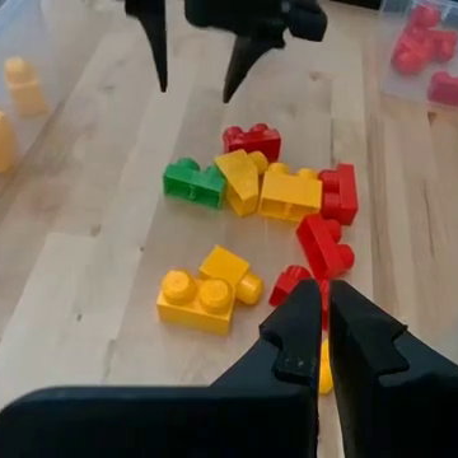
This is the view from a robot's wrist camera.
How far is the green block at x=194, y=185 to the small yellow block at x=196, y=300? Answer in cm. 13.3 centimetres
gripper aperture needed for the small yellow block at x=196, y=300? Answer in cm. 6.2 centimetres
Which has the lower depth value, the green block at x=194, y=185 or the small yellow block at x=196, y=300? the small yellow block
